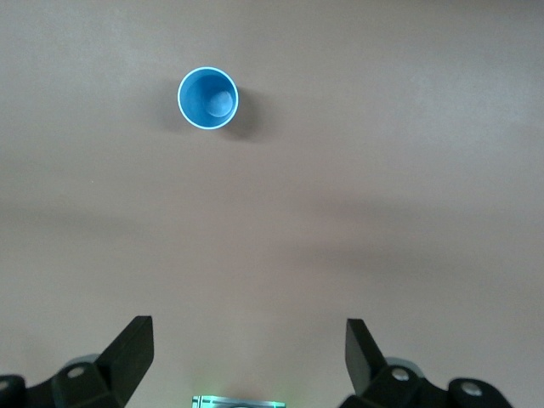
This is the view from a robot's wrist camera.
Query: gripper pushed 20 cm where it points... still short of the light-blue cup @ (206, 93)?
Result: Yep.
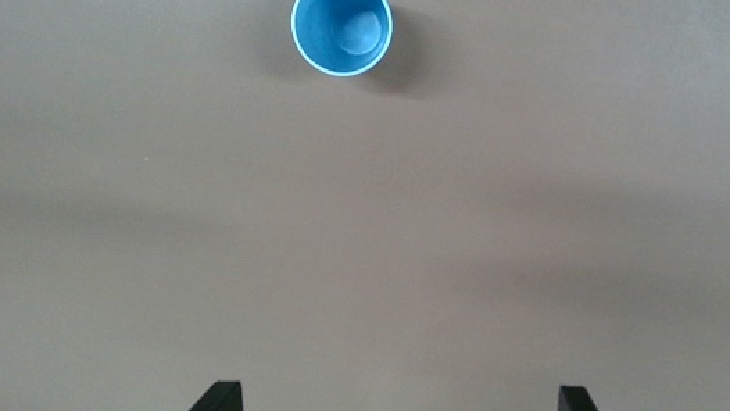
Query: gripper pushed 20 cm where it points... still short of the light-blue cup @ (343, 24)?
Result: Yep.
